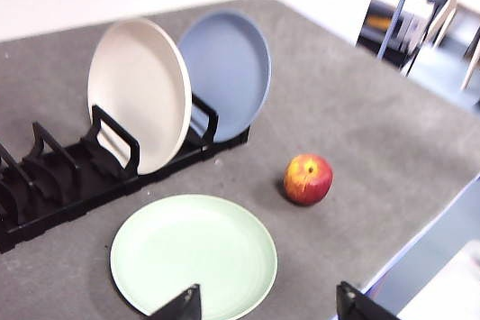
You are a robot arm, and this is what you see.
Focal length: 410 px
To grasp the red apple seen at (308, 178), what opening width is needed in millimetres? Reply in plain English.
The red apple seen at (308, 178) is approximately 73 millimetres in width.
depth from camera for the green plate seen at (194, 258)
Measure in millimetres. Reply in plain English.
From the look of it, the green plate seen at (194, 258) is 522 millimetres from the camera.
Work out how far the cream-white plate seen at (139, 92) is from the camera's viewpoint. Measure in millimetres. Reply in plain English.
The image puts the cream-white plate seen at (139, 92) at a depth of 586 millimetres.
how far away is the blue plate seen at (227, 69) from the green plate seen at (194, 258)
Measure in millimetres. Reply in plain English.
Straight-line distance, the green plate seen at (194, 258) to the blue plate seen at (227, 69): 320 millimetres.
